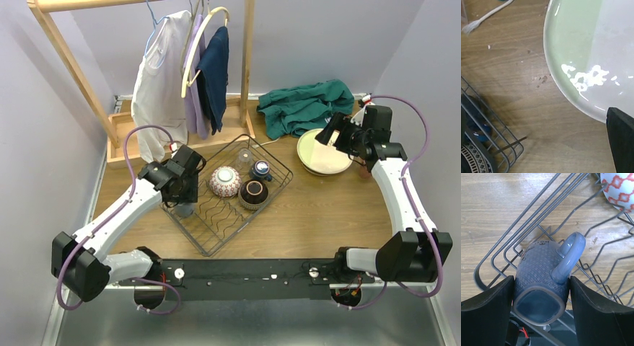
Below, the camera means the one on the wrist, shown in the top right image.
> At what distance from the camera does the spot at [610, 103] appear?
11.1 inches
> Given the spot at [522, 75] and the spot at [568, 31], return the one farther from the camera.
the spot at [522, 75]
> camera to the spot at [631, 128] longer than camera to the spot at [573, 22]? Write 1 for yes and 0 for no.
0
